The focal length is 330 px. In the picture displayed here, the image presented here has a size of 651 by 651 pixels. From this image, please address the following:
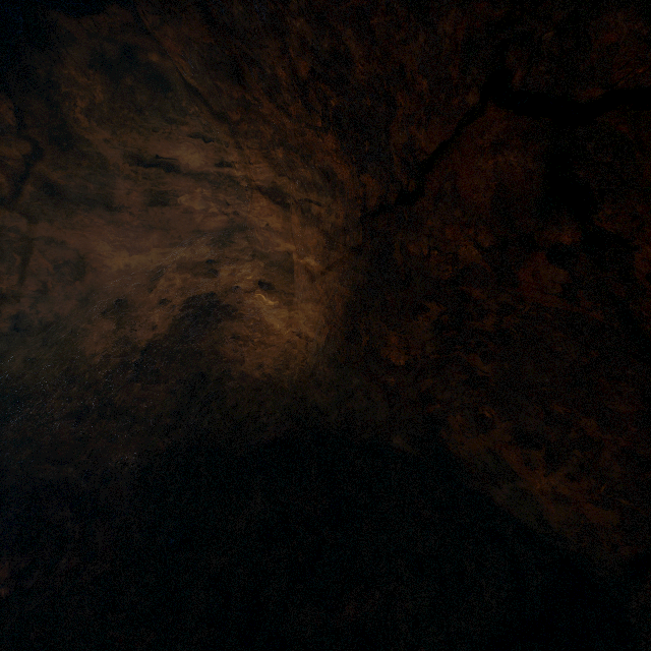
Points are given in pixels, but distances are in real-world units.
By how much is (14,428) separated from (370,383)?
4.09m

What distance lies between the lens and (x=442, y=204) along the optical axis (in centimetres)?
194

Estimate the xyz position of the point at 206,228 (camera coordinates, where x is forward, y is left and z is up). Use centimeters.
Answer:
(655, 239, 196)

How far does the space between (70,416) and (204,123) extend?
15.0ft

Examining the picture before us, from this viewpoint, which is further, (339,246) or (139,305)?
(139,305)

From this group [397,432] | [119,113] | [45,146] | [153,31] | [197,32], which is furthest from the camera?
[119,113]

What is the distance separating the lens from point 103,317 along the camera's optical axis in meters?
5.02

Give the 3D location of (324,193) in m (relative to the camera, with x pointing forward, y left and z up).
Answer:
(3.66, 0.01, 1.48)

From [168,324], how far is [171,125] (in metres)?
3.40

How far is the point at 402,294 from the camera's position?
247 centimetres

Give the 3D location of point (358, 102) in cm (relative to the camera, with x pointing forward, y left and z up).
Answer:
(251, -25, 172)

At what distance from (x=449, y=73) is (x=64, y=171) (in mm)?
5595

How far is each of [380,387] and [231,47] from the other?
3.58 meters

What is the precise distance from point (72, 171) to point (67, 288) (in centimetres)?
183

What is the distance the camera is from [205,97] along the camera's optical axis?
4281mm

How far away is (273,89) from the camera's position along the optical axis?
3.22 m

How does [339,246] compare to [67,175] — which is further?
[67,175]

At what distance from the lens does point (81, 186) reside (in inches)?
200

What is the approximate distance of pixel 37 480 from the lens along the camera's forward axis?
10.4 feet

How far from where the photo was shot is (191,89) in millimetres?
4328

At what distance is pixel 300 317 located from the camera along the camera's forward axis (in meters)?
4.29

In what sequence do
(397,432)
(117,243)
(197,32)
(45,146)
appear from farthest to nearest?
(117,243)
(45,146)
(197,32)
(397,432)
